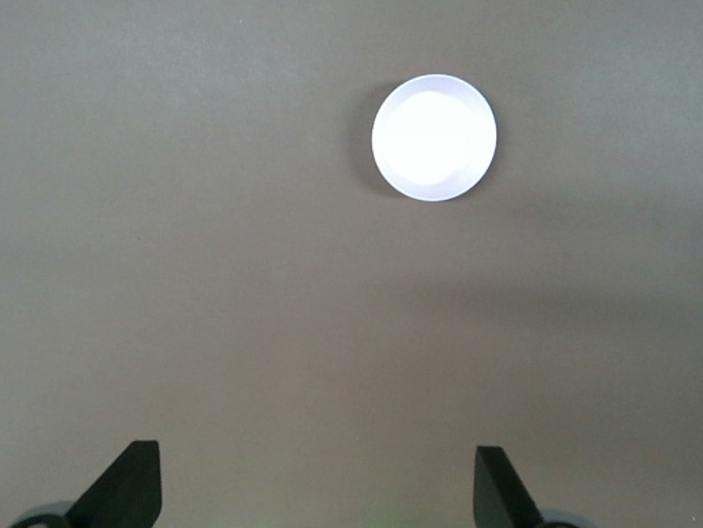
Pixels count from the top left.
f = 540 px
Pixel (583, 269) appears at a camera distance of 0.588 m.
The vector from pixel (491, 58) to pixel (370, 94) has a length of 0.127 m.
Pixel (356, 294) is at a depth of 0.608 m.
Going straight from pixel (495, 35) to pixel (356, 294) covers 0.306 m.
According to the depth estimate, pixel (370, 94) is 0.555 m from the camera.
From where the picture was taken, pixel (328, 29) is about 0.541 m away.
